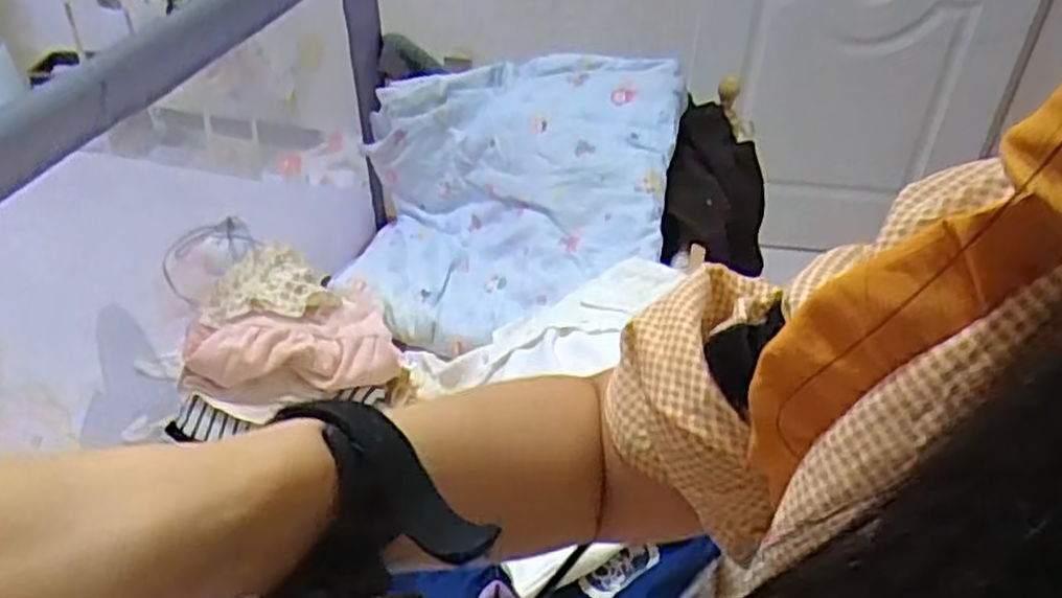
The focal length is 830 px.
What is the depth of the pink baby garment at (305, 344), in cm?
106.8
